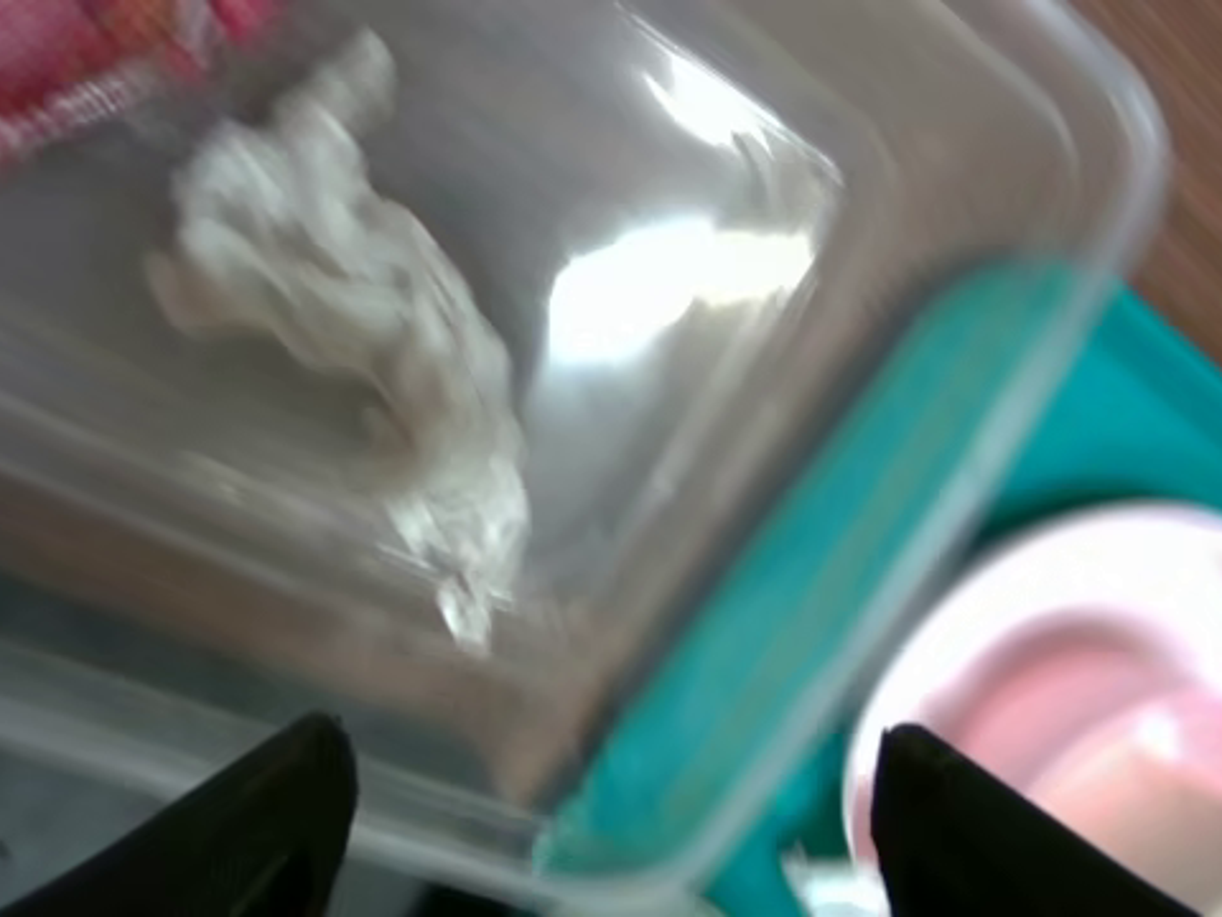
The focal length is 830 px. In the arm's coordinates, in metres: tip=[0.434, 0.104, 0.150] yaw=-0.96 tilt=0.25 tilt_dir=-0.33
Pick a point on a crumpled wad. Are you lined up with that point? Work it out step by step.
Crumpled wad: at (372, 345)
Spot straight below the gripper: (506, 429)
Offset right in the picture ≈ -0.033 m
Offset up in the picture ≈ 0.026 m
Picture right, in the arm's axes = (cos(yaw), sin(yaw)) = (cos(-0.96), sin(-0.96)) = (0.574, -0.819)
Picture up, in the arm's axes = (-sin(yaw), cos(yaw)) = (0.819, 0.574)
Move = offset right × picture right + offset up × picture up = -0.033 × (0.574, -0.819) + 0.026 × (0.819, 0.574) = (0.002, 0.042) m
Target = tip + move = (0.434, 0.104) + (0.002, 0.042) = (0.436, 0.146) m
Length of the move = √(0.002² + 0.042²) = 0.042 m
Lined up (within 0.02 m)? 0.042 ≥ 0.02, so no
